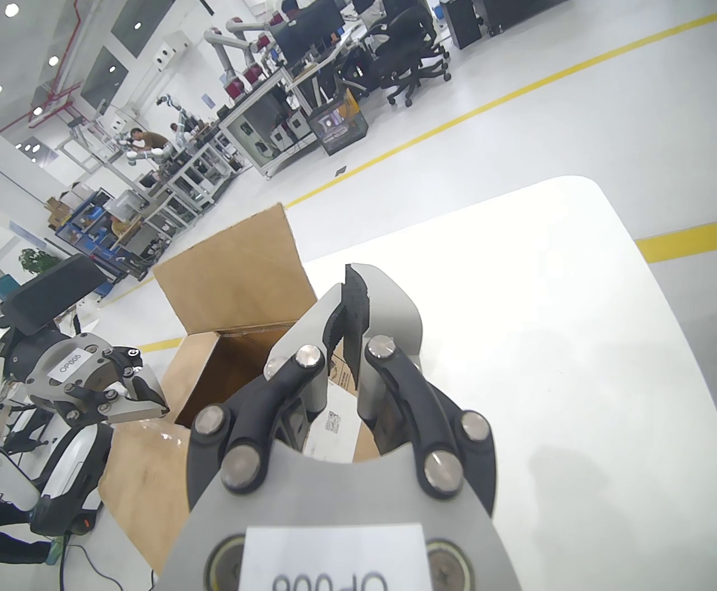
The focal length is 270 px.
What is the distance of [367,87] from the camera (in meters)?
3.465

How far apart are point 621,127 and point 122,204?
19.764 feet

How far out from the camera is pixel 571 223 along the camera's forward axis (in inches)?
13.50

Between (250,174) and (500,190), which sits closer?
(500,190)

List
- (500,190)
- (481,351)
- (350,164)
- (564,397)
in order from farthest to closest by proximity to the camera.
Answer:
(350,164)
(500,190)
(481,351)
(564,397)

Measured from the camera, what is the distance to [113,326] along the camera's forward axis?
382.3cm

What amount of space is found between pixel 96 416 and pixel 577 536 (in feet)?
1.393

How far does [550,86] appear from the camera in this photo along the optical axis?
1533mm

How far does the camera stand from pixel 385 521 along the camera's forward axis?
48 mm

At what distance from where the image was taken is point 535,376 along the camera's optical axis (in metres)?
0.273

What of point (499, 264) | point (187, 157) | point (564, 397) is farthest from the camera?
point (187, 157)

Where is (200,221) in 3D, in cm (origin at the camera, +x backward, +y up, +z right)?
(-464.9, 112.8, -257.3)

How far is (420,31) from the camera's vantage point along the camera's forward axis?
2.376 metres

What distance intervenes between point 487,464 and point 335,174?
9.038ft

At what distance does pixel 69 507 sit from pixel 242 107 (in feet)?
12.577

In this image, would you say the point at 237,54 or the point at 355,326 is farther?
the point at 237,54

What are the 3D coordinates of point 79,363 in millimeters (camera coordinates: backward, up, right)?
(-242, -74, -255)

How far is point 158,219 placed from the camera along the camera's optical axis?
15.576 ft

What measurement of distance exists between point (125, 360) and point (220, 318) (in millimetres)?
132

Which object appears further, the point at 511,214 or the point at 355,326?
the point at 511,214

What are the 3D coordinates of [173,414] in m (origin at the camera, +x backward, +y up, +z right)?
(-0.317, -0.156, -0.210)

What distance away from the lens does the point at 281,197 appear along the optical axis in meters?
3.033

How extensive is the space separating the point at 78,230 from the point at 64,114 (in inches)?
118.70
